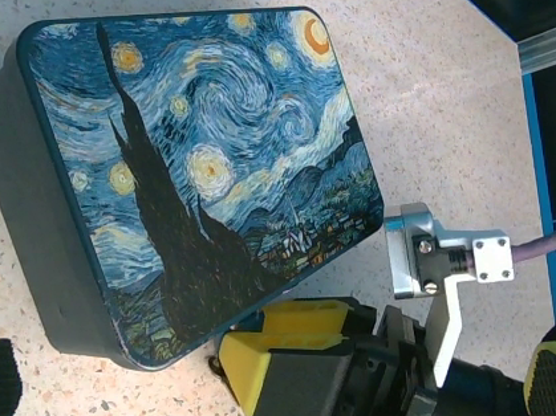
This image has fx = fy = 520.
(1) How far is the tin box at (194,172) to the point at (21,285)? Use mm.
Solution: The distance is about 94 millimetres.
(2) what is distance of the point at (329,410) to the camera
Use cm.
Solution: Around 23.8 centimetres.
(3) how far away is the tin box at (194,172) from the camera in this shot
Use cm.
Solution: Roughly 20.5 centimetres from the viewpoint.
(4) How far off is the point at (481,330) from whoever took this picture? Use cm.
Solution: 50.8 centimetres.
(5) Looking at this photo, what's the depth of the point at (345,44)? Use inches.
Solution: Looks like 17.0 inches.
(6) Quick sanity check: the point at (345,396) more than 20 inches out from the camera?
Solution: No.
